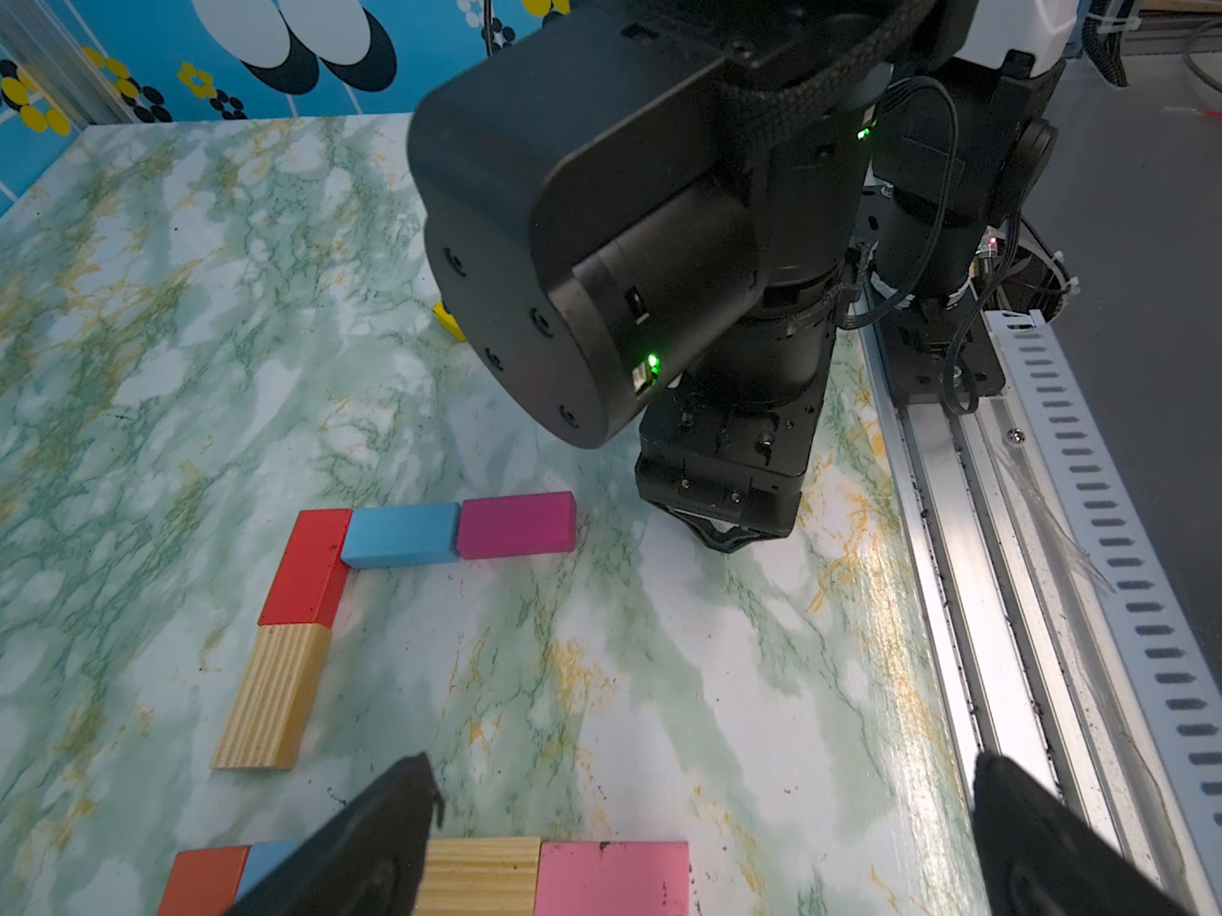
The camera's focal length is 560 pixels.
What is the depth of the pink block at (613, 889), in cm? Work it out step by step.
Actual size ≈ 6.0 cm
Opposite edges: (537, 889), (688, 889)
Size in pixels = 688 − 537 = 151 px
Distance from the camera = focal length × actual size ÷ size in pixels = 560 × 6.0 ÷ 151 = 22.3 cm
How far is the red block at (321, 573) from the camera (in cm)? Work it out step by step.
Actual size ≈ 3.5 cm
Opposite edges: (282, 559), (345, 582)
Size in pixels = √((345 − 282)² + (582 − 559)²) = 67 px
Distance from the camera = focal length × actual size ÷ size in pixels = 560 × 3.5 ÷ 67 = 29.3 cm
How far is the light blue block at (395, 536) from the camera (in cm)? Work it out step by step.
Actual size ≈ 6.1 cm
Opposite edges: (344, 540), (456, 532)
Size in pixels = √((456 − 344)² + (540 − 532)²) = 112 px
Distance from the camera = focal length × actual size ÷ size in pixels = 560 × 6.1 ÷ 112 = 30.5 cm
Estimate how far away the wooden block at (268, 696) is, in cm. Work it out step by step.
Actual size ≈ 3.3 cm
Opposite edges: (240, 688), (310, 709)
Size in pixels = √((310 − 240)² + (709 − 688)²) = 73 px
Distance from the camera = focal length × actual size ÷ size in pixels = 560 × 3.3 ÷ 73 = 25.3 cm
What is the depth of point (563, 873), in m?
0.223
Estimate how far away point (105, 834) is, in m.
0.247
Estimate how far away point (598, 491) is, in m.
0.328
